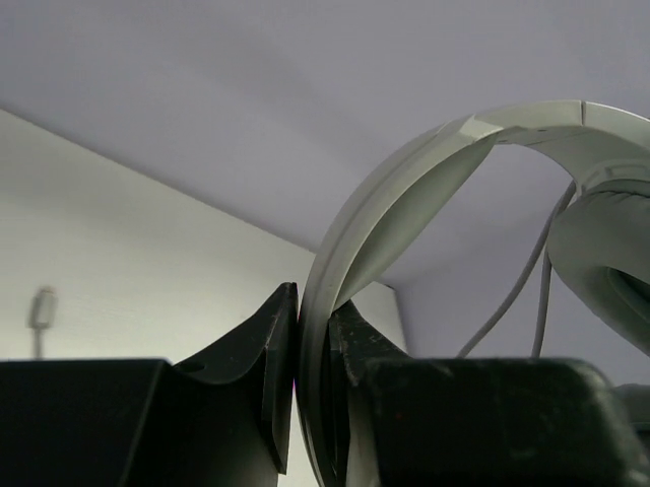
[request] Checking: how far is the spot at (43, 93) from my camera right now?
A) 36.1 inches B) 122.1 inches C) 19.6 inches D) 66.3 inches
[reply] C
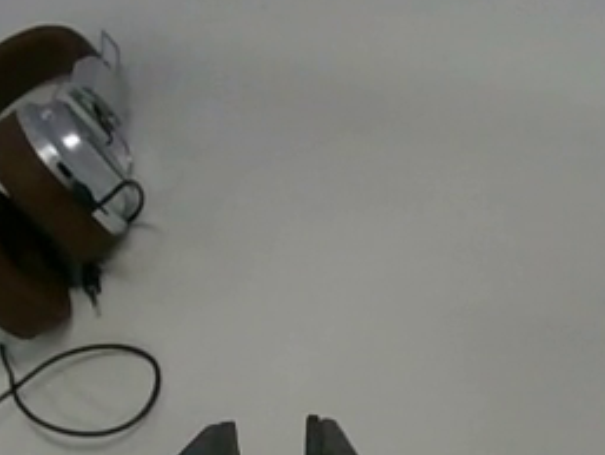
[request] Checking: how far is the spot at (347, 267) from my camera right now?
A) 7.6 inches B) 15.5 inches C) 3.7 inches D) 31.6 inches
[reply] B
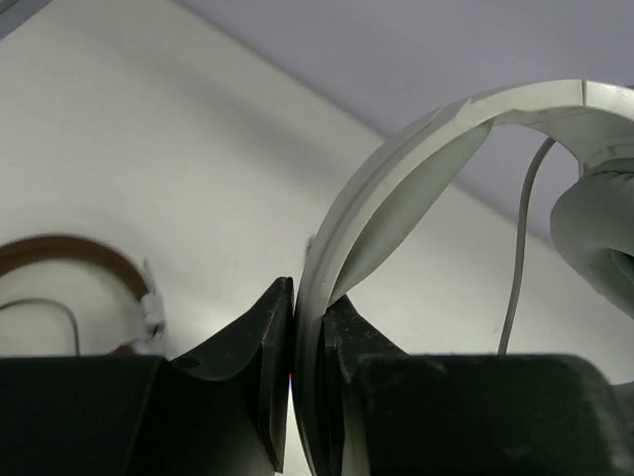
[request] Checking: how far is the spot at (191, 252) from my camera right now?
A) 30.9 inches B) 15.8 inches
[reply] B
